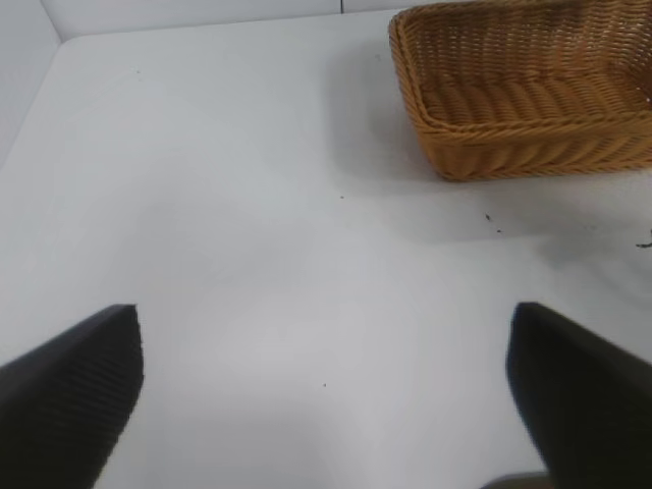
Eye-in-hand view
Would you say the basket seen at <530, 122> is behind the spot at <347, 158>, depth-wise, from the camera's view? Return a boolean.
false
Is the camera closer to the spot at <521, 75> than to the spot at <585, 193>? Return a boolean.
false
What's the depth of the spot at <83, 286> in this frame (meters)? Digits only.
0.389
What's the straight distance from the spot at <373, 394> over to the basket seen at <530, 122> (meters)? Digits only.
0.214
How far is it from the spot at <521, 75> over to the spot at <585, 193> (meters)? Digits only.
0.145
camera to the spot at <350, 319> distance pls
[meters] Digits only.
0.368
